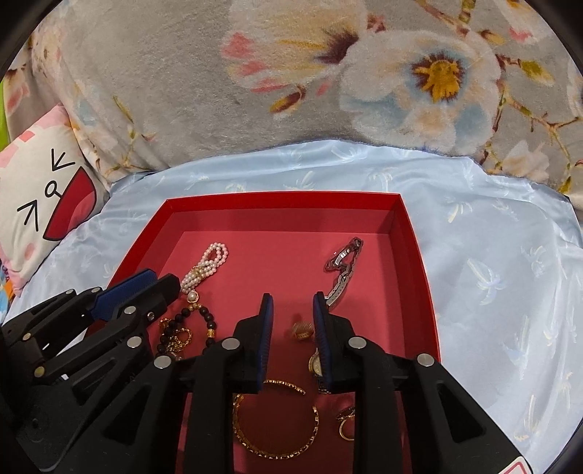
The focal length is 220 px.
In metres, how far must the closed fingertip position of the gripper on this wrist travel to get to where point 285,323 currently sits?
0.04

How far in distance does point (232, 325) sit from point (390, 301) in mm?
126

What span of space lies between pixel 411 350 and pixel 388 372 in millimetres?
83

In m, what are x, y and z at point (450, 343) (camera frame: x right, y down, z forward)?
(0.118, 0.074, 0.127)

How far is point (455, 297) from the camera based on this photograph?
0.486 ft

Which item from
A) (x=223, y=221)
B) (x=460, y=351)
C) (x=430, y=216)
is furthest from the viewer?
(x=223, y=221)

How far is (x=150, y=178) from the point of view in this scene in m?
0.34

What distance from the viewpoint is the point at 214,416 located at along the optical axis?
0.04 meters

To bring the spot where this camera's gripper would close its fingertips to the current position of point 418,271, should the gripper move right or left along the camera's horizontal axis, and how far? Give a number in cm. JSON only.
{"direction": "right", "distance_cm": 8.1}

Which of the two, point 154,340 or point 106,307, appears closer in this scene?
point 106,307

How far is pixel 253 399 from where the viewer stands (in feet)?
0.41

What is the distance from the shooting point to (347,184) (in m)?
0.23

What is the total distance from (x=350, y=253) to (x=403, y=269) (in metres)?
0.05

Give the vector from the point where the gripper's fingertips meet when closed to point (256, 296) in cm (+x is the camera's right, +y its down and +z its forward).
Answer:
(-3.1, 0.6, 5.3)

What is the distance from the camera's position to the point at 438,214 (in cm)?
19.3

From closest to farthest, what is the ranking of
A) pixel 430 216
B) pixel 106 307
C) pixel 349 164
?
pixel 106 307 → pixel 430 216 → pixel 349 164

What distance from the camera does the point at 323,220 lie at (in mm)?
210

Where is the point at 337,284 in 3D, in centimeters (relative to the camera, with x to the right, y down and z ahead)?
(3.4, 3.1, 17.0)

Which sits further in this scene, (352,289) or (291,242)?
(291,242)

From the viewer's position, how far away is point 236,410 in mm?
118

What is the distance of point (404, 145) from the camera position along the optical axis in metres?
0.27

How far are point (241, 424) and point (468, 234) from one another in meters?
0.26

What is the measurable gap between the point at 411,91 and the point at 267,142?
0.706 feet

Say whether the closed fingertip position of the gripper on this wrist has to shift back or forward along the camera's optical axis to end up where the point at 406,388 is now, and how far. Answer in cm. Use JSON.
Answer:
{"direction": "back", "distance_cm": 6.7}

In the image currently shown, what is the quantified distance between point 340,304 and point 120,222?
33.5cm

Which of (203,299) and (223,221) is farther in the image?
(223,221)

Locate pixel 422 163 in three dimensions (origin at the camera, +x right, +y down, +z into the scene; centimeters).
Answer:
(16.4, -10.3, 23.8)
